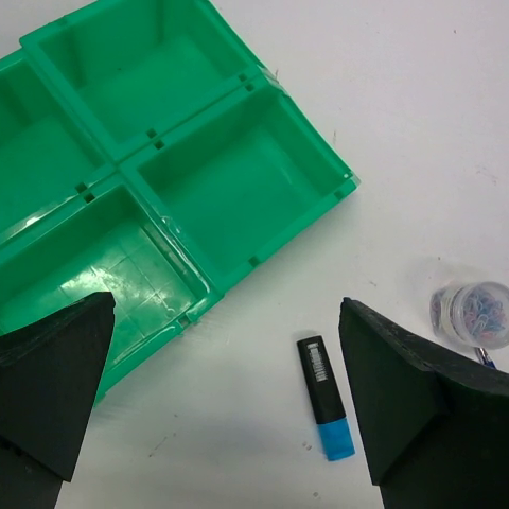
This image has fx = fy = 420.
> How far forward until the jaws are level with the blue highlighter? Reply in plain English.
6.1 cm along the approach axis.
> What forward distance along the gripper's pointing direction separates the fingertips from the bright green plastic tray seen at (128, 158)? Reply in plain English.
16.0 cm in the pointing direction.
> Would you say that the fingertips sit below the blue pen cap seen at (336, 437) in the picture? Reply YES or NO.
NO.
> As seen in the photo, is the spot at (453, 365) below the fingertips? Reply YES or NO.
YES.
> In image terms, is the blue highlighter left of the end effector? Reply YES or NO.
NO
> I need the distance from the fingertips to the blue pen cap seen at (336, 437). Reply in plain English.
25.9 cm.
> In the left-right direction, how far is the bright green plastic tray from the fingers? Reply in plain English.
About 7.5 cm to the left, I think.
